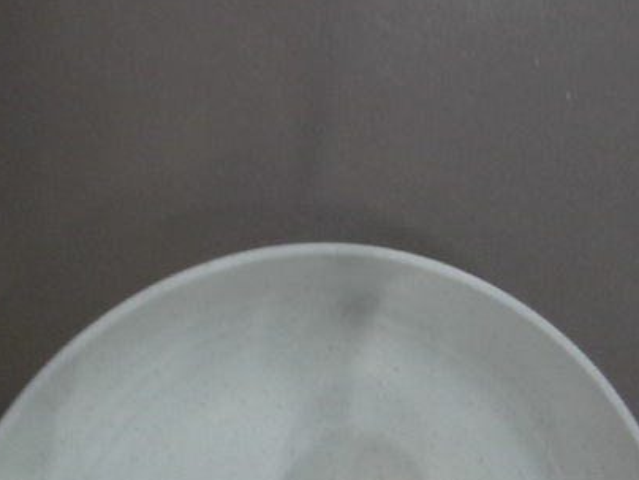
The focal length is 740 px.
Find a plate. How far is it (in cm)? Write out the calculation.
Location: (279, 382)
Edges: (3, 418), (631, 418)
Size in the image = 631 - 3 = 628 px
Physical size: about 16.4 cm
Distance from the camera = focal length * physical size / size in the image = 740 * 16.4 / 628 = 19.3 cm
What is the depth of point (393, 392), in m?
0.215
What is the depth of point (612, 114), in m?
0.241
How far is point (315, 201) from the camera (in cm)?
22.4
